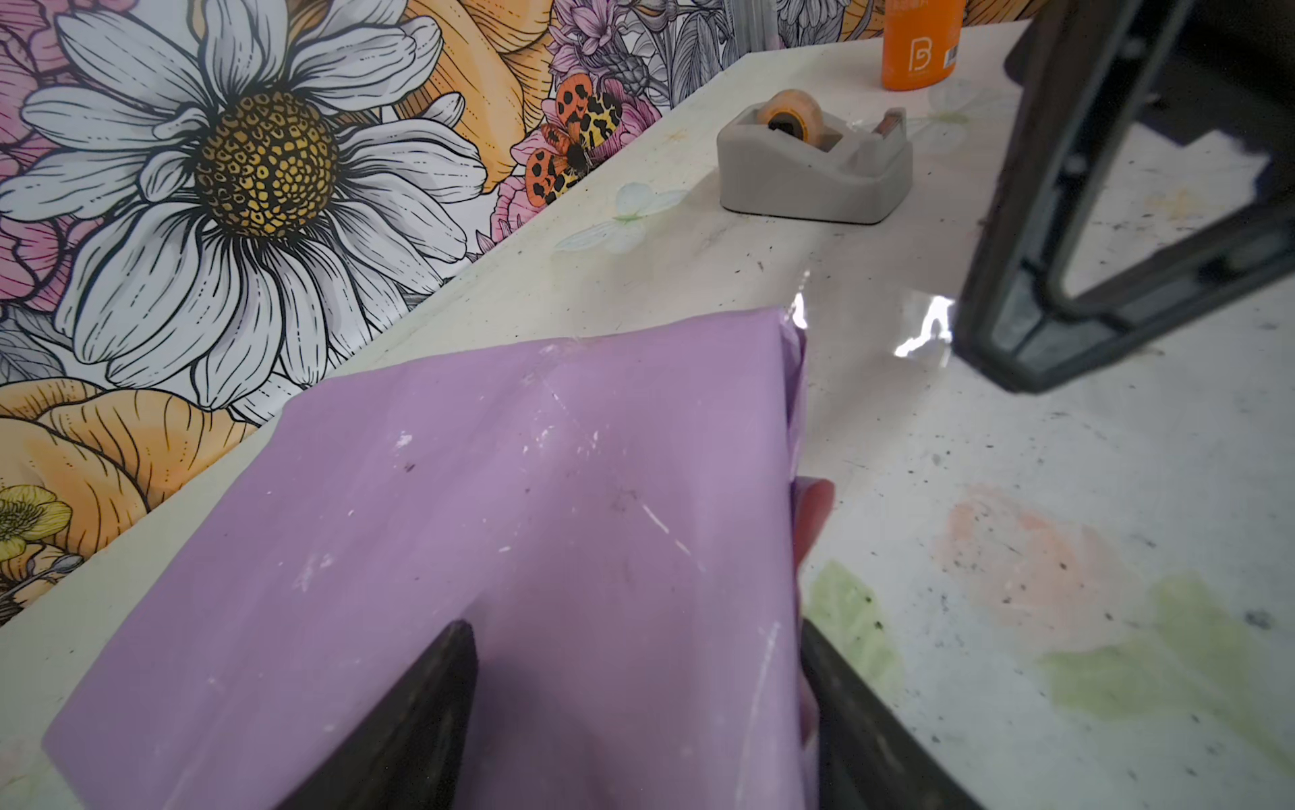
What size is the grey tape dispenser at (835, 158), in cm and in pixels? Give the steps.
True size ≈ 12.2 cm
Opposite edges: (716, 146), (913, 166)
Apparent size = √((913 - 716)² + (166 - 146)²) = 198 px
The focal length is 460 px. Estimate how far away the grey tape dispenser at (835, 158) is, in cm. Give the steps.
Depth = focal length · true size / apparent size = 460 · 12.2 / 198 = 28.3 cm
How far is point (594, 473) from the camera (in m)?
0.112
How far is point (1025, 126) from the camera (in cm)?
8.2
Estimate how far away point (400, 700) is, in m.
0.073
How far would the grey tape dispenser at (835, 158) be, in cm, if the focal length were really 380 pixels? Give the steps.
Depth = focal length · true size / apparent size = 380 · 12.2 / 198 = 23.4 cm
